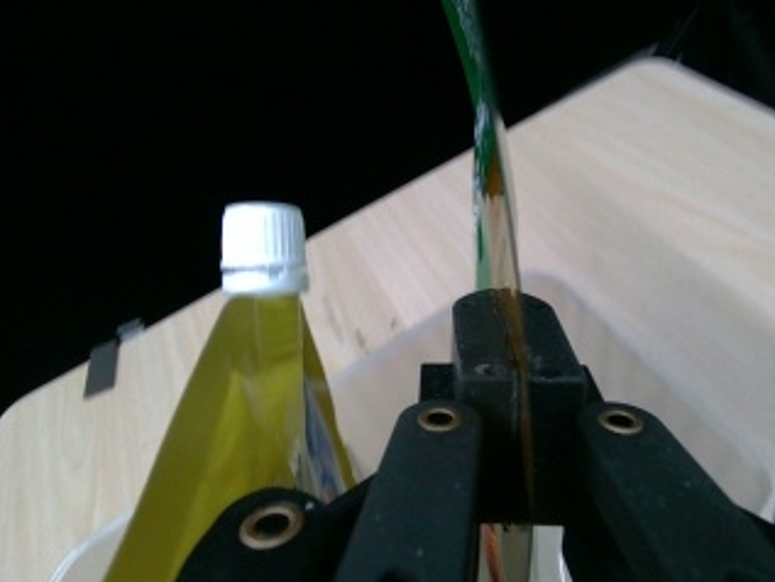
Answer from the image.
need width of the white cap near [262, 248]
A) 7 centimeters
B) 2 centimeters
C) 4 centimeters
Answer: B) 2 centimeters
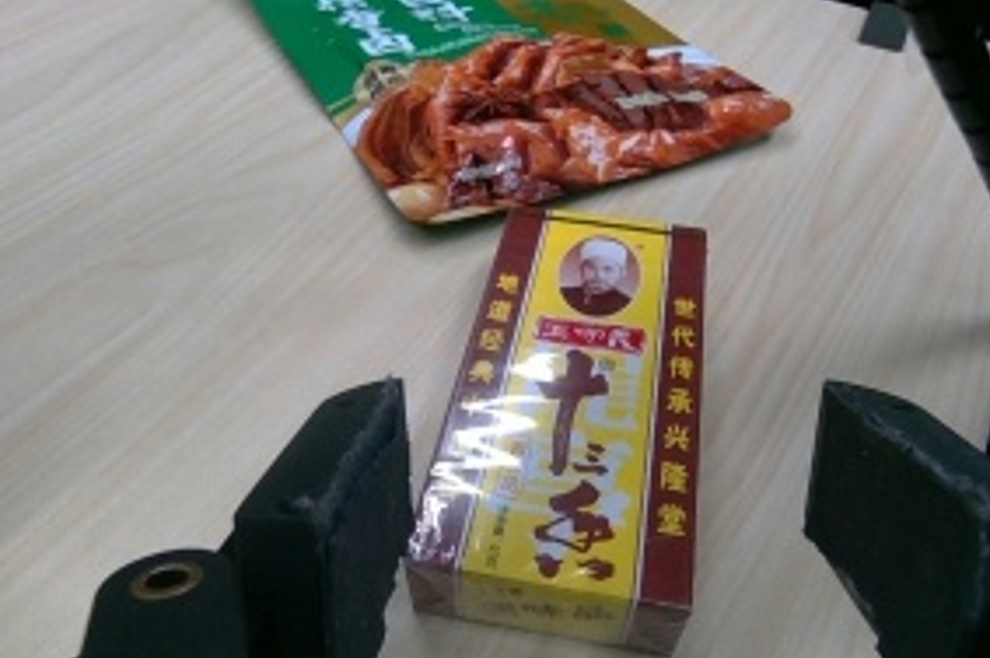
need width of the yellow box near [575, 428]
Answer: 6 centimeters.
